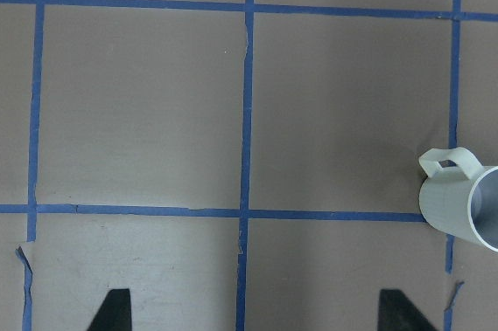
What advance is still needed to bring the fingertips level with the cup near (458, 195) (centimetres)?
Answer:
23.7 cm
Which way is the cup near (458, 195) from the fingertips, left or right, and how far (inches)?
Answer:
8.6 in right
